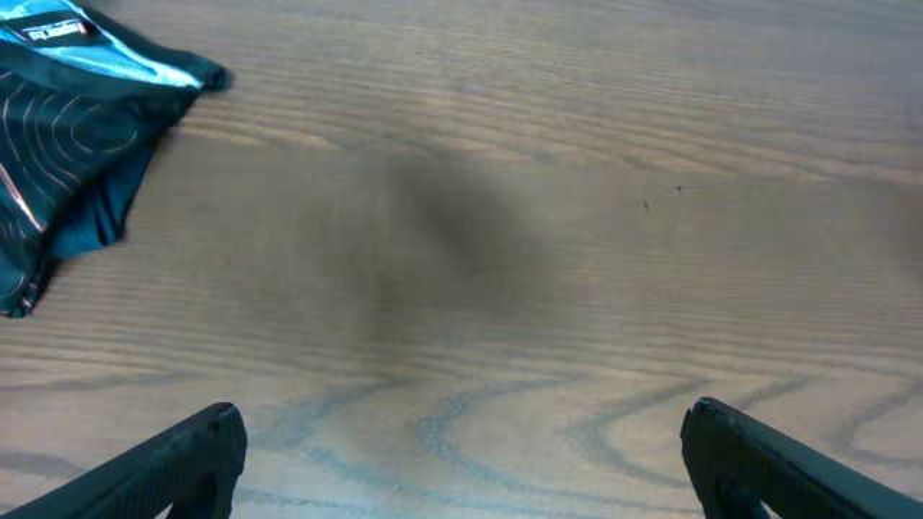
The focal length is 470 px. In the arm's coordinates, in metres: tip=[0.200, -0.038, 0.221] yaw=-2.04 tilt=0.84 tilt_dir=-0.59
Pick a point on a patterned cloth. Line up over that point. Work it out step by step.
Patterned cloth: pixel (94, 98)
Going straight down, the gripper lands at: (416, 440)
Gap right in the picture ≈ -0.221 m
Gap up in the picture ≈ 0.204 m
Picture right, in the arm's axes = (cos(yaw), sin(yaw)) = (cos(-2.04), sin(-2.04)) = (-0.452, -0.892)
Picture up, in the arm's axes = (-sin(yaw), cos(yaw)) = (0.892, -0.452)
Move = gap right × picture right + gap up × picture up = -0.221 × (-0.452, -0.892) + 0.204 × (0.892, -0.452) = (0.282, 0.105) m
New position = tip + move = (0.200, -0.038) + (0.282, 0.105) = (0.482, 0.067) m
Distance to move = √(0.282² + 0.105²) = 0.301 m
Already lined up (within 0.02 m)? 0.301 ≥ 0.02, so no
